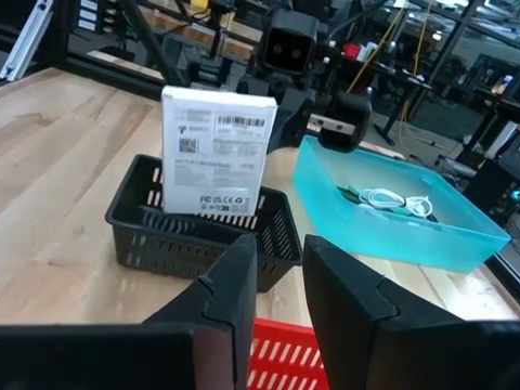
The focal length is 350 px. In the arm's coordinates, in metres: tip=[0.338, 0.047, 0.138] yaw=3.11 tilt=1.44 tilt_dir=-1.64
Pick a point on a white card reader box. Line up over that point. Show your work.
White card reader box: pixel (217, 122)
Spot straight below the gripper: below the picture
Gap right in the picture ≈ -0.033 m
Gap up in the picture ≈ 0.174 m
Picture right, in the arm's axes = (cos(yaw), sin(yaw)) = (cos(3.11), sin(3.11)) = (-1.000, 0.032)
Picture up, in the arm's axes = (-sin(yaw), cos(yaw)) = (-0.032, -1.000)
Move = gap right × picture right + gap up × picture up = -0.033 × (-1.000, 0.032) + 0.174 × (-0.032, -1.000) = (0.027, -0.175) m
New position = tip + move = (0.338, 0.047) + (0.027, -0.175) = (0.365, -0.128) m
Length of the move = √(0.027² + (-0.175)²) = 0.177 m
Already lined up (within 0.02 m)? 0.177 ≥ 0.02, so no
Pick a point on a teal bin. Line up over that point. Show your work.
Teal bin: pixel (453, 243)
Spot straight below the gripper: below the picture
Gap right in the picture ≈ 0.280 m
Gap up in the picture ≈ 0.264 m
Picture right, in the arm's axes = (cos(yaw), sin(yaw)) = (cos(3.11), sin(3.11)) = (-1.000, 0.032)
Picture up, in the arm's axes = (-sin(yaw), cos(yaw)) = (-0.032, -1.000)
Move = gap right × picture right + gap up × picture up = 0.280 × (-1.000, 0.032) + 0.264 × (-0.032, -1.000) = (-0.288, -0.255) m
New position = tip + move = (0.338, 0.047) + (-0.288, -0.255) = (0.050, -0.208) m
Length of the move = √((-0.288)² + (-0.255)²) = 0.385 m
Already lined up (within 0.02 m)? 0.385 ≥ 0.02, so no
